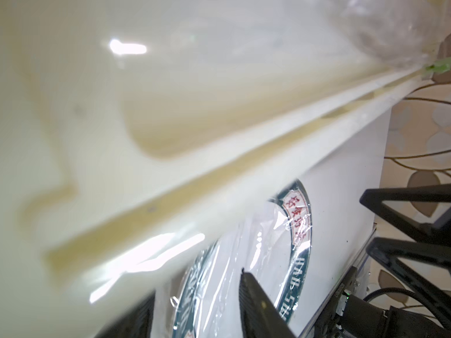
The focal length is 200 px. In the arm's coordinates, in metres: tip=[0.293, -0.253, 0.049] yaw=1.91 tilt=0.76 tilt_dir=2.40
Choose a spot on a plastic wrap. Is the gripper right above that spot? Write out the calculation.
Plastic wrap: pixel (267, 247)
Spot straight below the gripper: (164, 253)
Error right in the image ~ 0.114 m
Error up in the image ~ -0.034 m (measured in the arm's xy plane; from this camera angle, the point appears above the landing spot)
Image right, in the arm's axes = (cos(yaw), sin(yaw)) = (cos(1.91), sin(1.91)) = (-0.333, 0.943)
Image up, in the arm's axes = (-sin(yaw), cos(yaw)) = (-0.943, -0.333)
Move = error right * image right + error up * image up = 0.114 * (-0.333, 0.943) + (-0.034) * (-0.943, -0.333) = (-0.006, 0.119) m
New position = tip + move = (0.293, -0.253) + (-0.006, 0.119) = (0.287, -0.134) m
Distance to move = sqrt((-0.006)**2 + 0.119**2) = 0.119 m
Lined up (within 0.02 m)? 0.119 >= 0.02, so no
